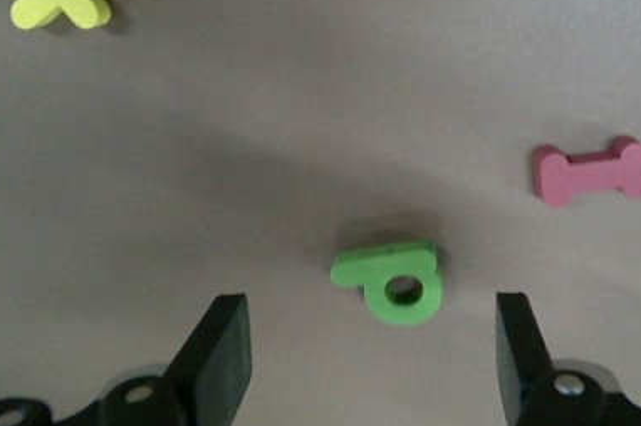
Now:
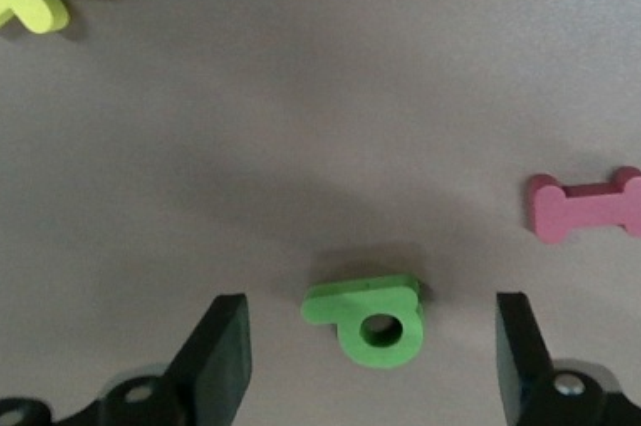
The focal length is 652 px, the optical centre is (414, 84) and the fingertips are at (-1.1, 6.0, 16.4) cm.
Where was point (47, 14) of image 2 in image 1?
[93, 11]
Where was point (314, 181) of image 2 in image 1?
[338, 158]
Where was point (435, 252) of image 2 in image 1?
[451, 218]
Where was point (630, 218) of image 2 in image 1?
[627, 182]
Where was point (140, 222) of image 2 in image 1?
[173, 201]
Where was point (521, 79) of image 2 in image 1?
[525, 59]
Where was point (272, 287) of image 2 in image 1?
[301, 255]
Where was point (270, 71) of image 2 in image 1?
[295, 59]
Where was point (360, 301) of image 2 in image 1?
[384, 264]
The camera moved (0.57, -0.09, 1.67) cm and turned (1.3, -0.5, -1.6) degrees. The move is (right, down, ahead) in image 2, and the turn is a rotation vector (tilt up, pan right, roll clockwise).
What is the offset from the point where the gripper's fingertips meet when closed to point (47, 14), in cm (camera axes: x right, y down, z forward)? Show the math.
Same point in image 1: (93, 11)
Lens distortion: small
Without the rotation = (93, 11) rotated by (-1.3, 0.5, 1.6) degrees = (103, 17)
Parallax in x = 103 - 47 = 56 px
Pixels from centre = 103 - 414 = -311 px
Depth = (focal length · move right - pixels from centre · move ahead) / parallax = (652 · 0.57 - (-311) · 1.67) / 56 = (371.64 - (-519.37)) / 56 = 891.01 / 56 = 15.9 cm
Right of the camera = (x - centre x) · depth / focal length = (47 - 414) · 15.9 / 652 = -8.9 cm
Down from the camera = (y - centre y) · depth / focal length = (14 - 84) · 15.9 / 652 = -1.7 cm
Offset = (right, down, depth) - fingertips = (-8.9, -1.7, 15.9) - (-1.1, 6.0, 16.4) = (-7.8, -7.7, -0.5) cm
Is that point where the fingertips would close? no
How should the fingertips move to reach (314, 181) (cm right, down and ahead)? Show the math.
Same point in image 1: (338, 158)
Lens distortion: small
Without the rotation = (338, 158) rotated by (-1.3, 0.5, 1.6) degrees = (341, 171)
Parallax in x = 341 - 314 = 27 px
Pixels from centre = 341 - 414 = -73 px
Depth = (focal length · move right - pixels from centre · move ahead) / parallax = (652 · 0.57 - (-73) · 1.67) / 27 = (371.64 - (-121.91)) / 27 = 493.55 / 27 = 18.3 cm
Right of the camera = (x - centre x) · depth / focal length = (314 - 414) · 18.3 / 652 = -2.8 cm
Down from the camera = (y - centre y) · depth / focal length = (181 - 84) · 18.3 / 652 = 2.7 cm
Offset = (right, down, depth) - fingertips = (-2.8, 2.7, 18.3) - (-1.1, 6.0, 16.4) = (-1.7, -3.3, 1.9) cm
Is that point where the fingertips would close? no
